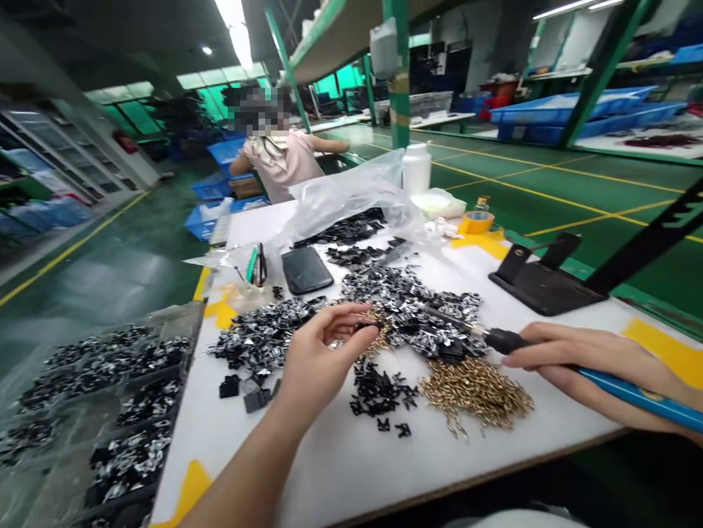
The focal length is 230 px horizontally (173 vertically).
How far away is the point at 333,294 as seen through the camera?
0.394 m

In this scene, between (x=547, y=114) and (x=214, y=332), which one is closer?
(x=214, y=332)

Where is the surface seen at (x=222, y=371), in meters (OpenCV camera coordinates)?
(-0.171, 0.187, 0.302)

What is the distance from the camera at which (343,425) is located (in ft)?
0.794

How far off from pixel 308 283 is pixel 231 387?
27.3 centimetres

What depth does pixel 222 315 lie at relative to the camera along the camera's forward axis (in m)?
0.399

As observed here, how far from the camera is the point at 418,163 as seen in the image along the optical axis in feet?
1.826

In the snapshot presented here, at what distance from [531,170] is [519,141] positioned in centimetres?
42.9

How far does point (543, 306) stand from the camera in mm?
329

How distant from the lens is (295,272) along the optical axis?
55.9 centimetres

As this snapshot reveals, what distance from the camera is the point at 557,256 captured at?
1.204 feet

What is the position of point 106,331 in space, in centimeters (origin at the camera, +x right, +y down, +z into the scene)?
(-61.9, 22.5, 56.6)

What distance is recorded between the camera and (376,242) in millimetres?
520

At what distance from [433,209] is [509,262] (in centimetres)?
26.4

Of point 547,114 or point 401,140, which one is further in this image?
point 547,114

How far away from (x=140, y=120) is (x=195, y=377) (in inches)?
419.42

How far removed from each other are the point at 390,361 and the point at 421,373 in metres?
0.037

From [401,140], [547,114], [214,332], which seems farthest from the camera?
[547,114]

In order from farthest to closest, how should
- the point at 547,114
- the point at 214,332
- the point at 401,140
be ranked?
1. the point at 547,114
2. the point at 401,140
3. the point at 214,332

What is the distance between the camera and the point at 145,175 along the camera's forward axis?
4.096m

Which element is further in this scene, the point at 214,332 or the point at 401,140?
the point at 401,140

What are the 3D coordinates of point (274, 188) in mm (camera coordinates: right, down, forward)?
(-424, -549, 1252)

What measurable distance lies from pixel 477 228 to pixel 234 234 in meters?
0.635
